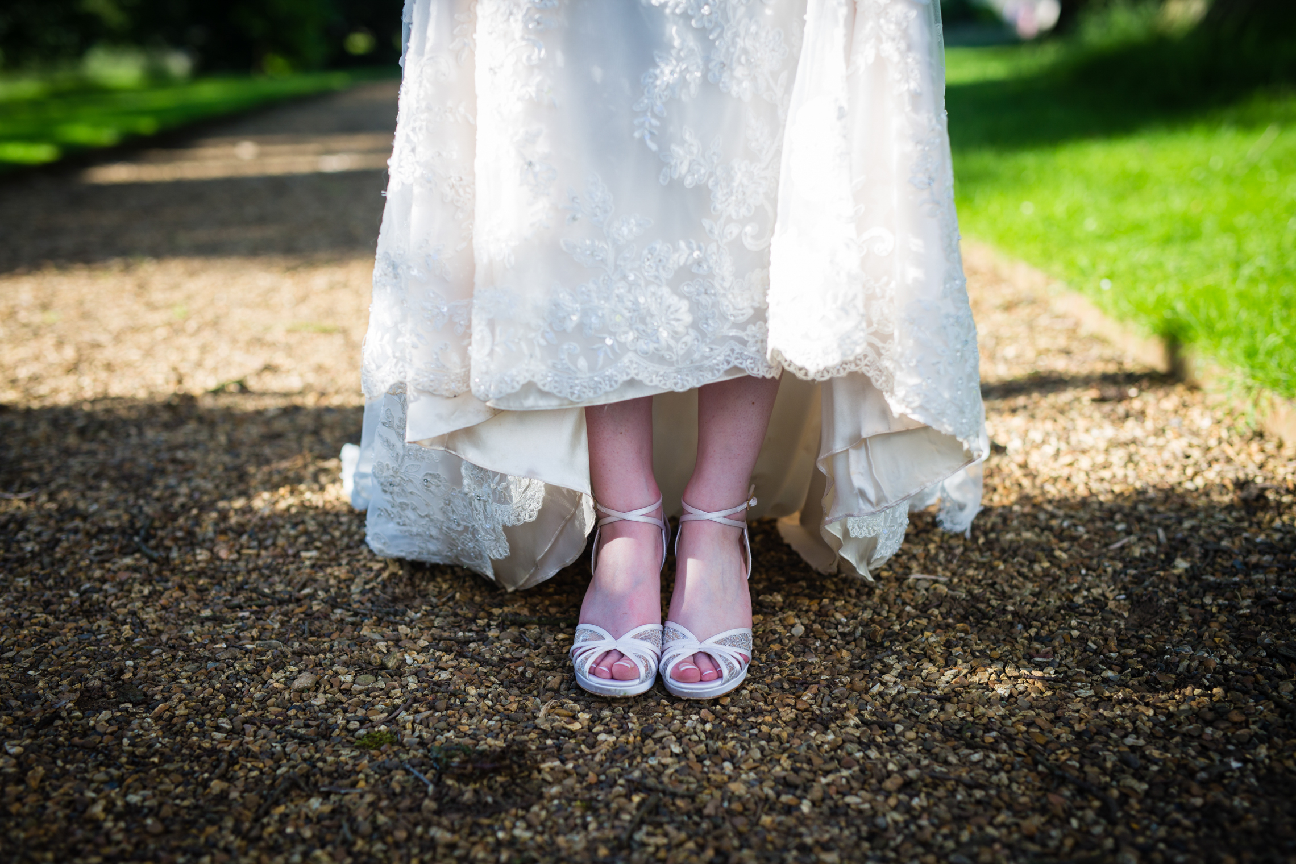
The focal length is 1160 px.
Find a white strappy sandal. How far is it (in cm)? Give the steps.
Pixel: (715, 644)
Edge pixels: (700, 698), (752, 489)
Size in pixels = √((752 - 700)² + (698 - 489)²) = 215 px
Physical size ≈ 21.0 cm
Depth = focal length · physical size / size in pixels = 1160 · 21.0 / 215 = 113.3 cm
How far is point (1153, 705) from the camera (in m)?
1.07
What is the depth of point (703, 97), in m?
1.06
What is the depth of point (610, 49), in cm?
104.8
